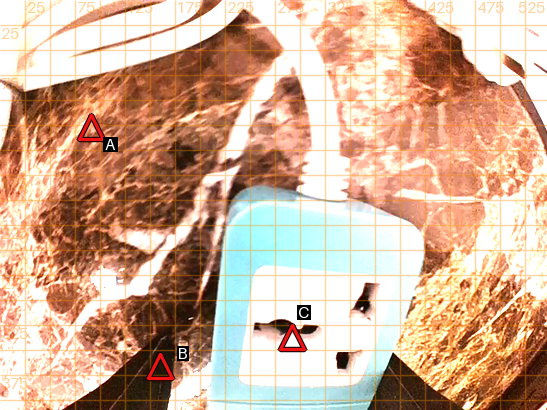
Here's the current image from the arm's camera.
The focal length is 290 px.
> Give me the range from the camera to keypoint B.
The z-distance from the camera to keypoint B is 74 millimetres.
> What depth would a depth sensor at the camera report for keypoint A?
The distance from the camera to keypoint A is 81 millimetres.
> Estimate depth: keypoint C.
From where the picture was taken, keypoint C is about 68 millimetres away.
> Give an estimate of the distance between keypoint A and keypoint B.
The 3D distance between keypoint A and keypoint B comes to 77 millimetres.
